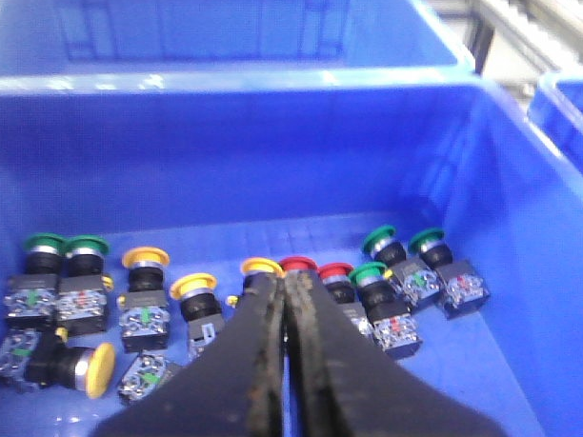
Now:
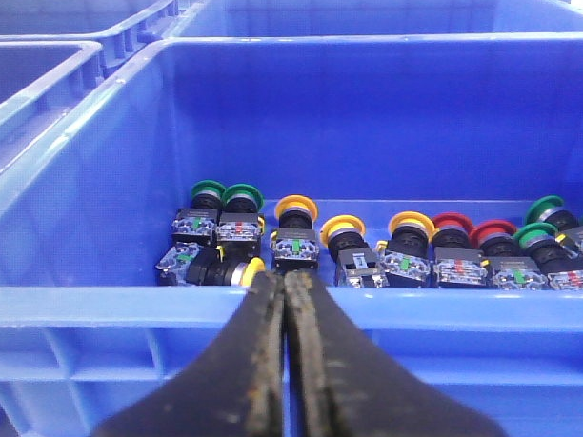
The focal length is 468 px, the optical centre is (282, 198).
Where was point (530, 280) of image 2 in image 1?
hidden
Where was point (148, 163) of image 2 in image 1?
out of view
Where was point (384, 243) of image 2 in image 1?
[234, 299]
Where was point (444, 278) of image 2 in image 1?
hidden
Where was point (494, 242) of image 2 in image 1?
[334, 287]
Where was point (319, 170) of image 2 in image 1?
[170, 205]
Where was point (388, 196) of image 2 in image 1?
[242, 220]
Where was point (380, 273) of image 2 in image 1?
hidden
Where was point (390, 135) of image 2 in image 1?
[239, 171]
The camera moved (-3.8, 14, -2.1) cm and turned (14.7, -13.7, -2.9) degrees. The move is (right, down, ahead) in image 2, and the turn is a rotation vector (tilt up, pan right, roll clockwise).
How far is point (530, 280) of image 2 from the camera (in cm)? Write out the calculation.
Same point in image 1: hidden, so can't triangulate
Depth by eye ≈ 32.5 cm
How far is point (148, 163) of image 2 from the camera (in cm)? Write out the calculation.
Same point in image 1: out of view, so can't triangulate
Depth by eye ≈ 34.0 cm
